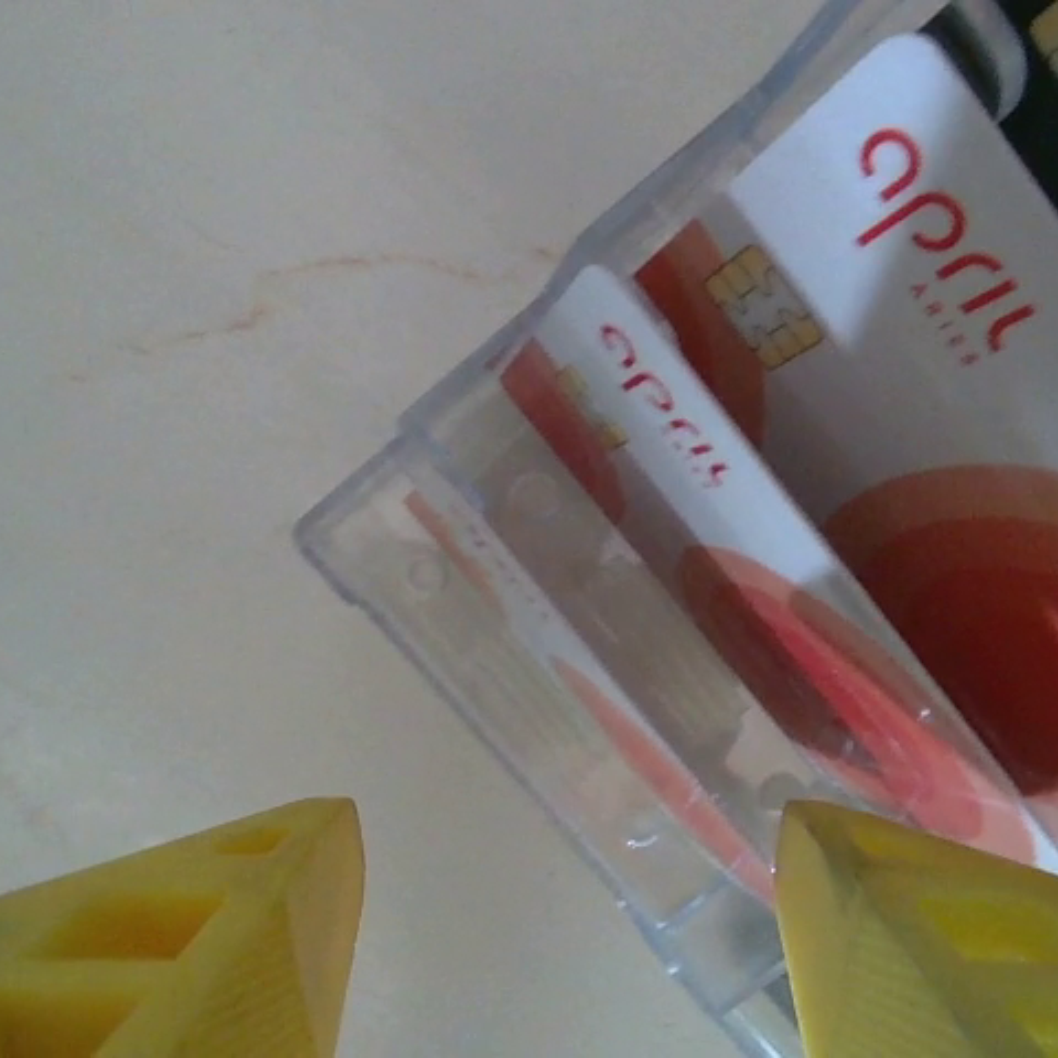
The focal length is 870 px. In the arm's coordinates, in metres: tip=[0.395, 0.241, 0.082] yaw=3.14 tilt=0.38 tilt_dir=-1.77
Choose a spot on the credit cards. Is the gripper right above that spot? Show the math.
Credit cards: at (918, 441)
Spot straight below the gripper: (542, 682)
Error right in the picture ≈ 0.032 m
Error up in the picture ≈ 0.043 m
Picture right, in the arm's axes = (cos(yaw), sin(yaw)) = (cos(3.14), sin(3.14)) = (-1.000, 0.002)
Picture up, in the arm's axes = (-sin(yaw), cos(yaw)) = (-0.002, -1.000)
Move = error right × picture right + error up × picture up = 0.032 × (-1.000, 0.002) + 0.043 × (-0.002, -1.000) = (-0.032, -0.043) m
Goal = tip + move = (0.395, 0.241) + (-0.032, -0.043) = (0.363, 0.198) m
Distance to move = √((-0.032)² + (-0.043)²) = 0.054 m
Lined up (within 0.02 m)? 0.054 ≥ 0.02, so no
